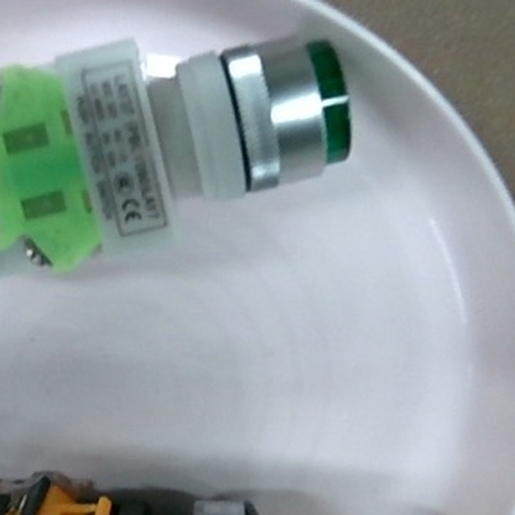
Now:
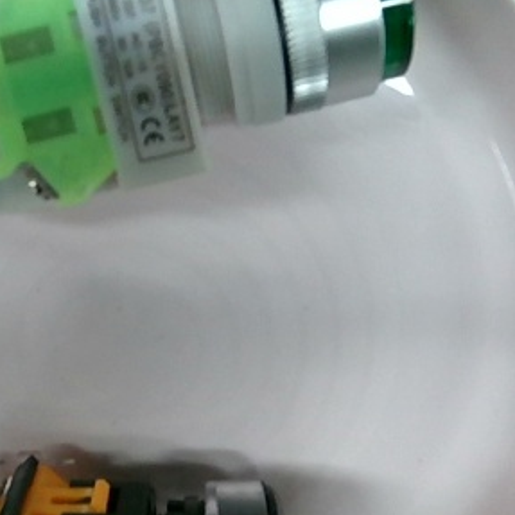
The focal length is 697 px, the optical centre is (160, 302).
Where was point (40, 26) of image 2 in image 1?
[37, 123]
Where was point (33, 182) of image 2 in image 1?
[30, 251]
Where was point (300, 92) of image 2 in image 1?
[257, 176]
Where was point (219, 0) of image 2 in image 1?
[187, 100]
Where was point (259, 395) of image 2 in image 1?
[229, 429]
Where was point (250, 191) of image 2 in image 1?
[219, 250]
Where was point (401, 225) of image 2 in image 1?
[351, 279]
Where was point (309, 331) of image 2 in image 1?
[273, 371]
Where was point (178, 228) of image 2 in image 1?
[157, 282]
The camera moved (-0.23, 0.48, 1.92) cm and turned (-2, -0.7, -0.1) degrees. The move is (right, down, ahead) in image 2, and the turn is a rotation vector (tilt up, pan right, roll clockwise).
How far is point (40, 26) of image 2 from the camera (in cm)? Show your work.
Same point in image 1: (37, 123)
Lens distortion: small
With the camera's turn undone = (37, 123) rotated by (2, 0.7, 0.1) degrees = (45, 97)
Parallax in y = 97 - 26 = 71 px
Pixels from centre = 97 - 302 = -205 px
Depth = (focal length · move down - pixels from centre · move ahead) / parallax = (697 · 0.48 - (-205) · 1.92) / 71 = (334.56 - (-393.6)) / 71 = 728.16 / 71 = 10.3 cm
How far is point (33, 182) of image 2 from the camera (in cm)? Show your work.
Same point in image 1: (30, 251)
Lens distortion: small
With the camera's turn undone = (30, 251) rotated by (2, 0.7, 0.1) degrees = (39, 226)
Parallax in y = 226 - 182 = 44 px
Pixels from centre = 226 - 302 = -76 px
Depth = (focal length · move down - pixels from centre · move ahead) / parallax = (697 · 0.48 - (-76) · 1.92) / 44 = (334.56 - (-145.92)) / 44 = 480.48 / 44 = 10.9 cm
